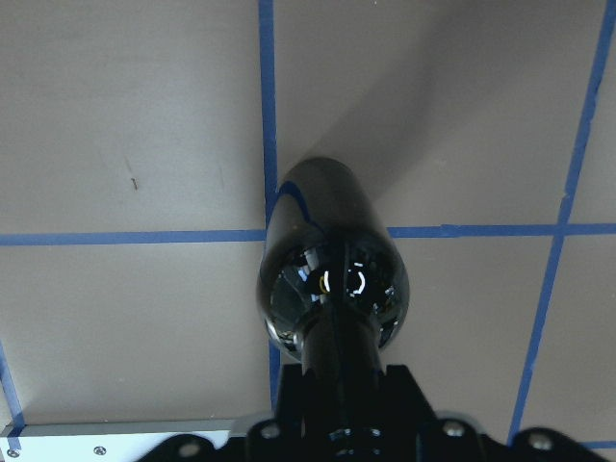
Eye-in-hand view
Can you tell how far the point at (531,222) is from the camera?
A. 36.6 centimeters
B. 56.3 centimeters
C. 86.7 centimeters
-> A.
Compared with the point at (408,378), is the point at (100,97) farther from the camera?
A. No
B. Yes
-> B.
So is the point at (275,252) further from the camera than 10 centimeters, would you say?
A. No
B. Yes
-> B.
